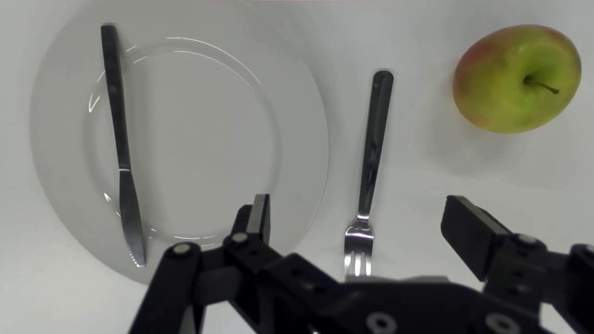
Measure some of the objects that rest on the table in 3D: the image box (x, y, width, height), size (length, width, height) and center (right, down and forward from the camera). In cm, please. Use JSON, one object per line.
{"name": "green red apple", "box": [453, 25, 128, 108], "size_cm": [6.1, 5.6, 6.7], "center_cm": [13.3, -5.6, 21.3]}

